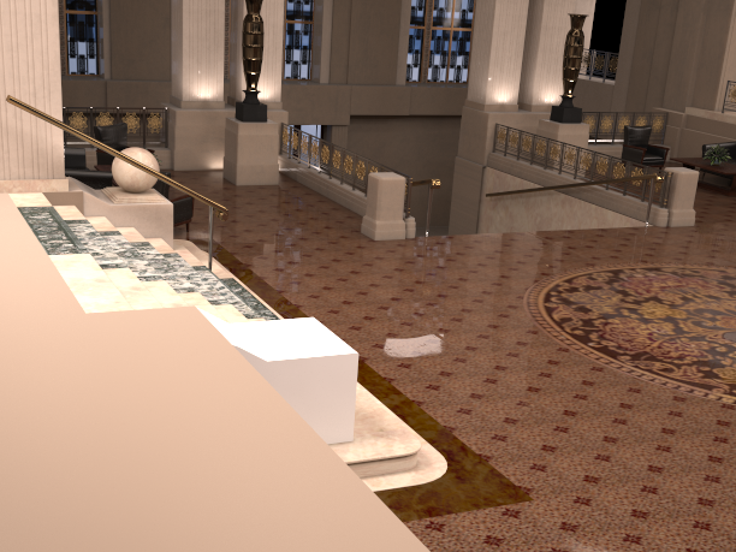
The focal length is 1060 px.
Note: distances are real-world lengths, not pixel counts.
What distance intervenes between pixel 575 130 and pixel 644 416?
37.4ft

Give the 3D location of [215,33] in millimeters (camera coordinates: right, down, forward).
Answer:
(-2480, -3927, 17746)

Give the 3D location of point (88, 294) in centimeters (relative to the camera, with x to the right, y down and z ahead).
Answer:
(-201, 13, 763)

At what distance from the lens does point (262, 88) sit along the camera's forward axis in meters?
18.3

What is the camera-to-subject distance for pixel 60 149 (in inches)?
427

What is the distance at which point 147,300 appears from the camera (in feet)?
26.4

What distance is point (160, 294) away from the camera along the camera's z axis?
28.4 ft

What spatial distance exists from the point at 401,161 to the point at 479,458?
2054 cm

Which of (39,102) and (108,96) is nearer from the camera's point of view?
(39,102)

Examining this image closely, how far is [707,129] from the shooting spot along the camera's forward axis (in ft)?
70.5

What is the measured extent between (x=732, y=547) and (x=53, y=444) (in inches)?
166

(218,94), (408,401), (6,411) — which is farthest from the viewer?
(218,94)

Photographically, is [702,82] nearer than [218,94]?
No

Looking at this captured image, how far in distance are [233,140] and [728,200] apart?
27.7 feet

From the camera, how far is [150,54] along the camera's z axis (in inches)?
947

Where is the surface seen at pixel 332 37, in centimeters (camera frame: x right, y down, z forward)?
(-84, -559, 2578)

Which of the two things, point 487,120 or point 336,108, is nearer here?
point 487,120

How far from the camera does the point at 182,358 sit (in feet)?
21.2

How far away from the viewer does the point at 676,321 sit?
11.3m

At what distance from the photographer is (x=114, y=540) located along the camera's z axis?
4.34 metres

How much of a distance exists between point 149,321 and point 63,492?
2500 mm

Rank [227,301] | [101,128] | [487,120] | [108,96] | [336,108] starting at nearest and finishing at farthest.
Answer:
[227,301] < [101,128] < [487,120] < [108,96] < [336,108]

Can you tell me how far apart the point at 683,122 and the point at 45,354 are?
1804cm
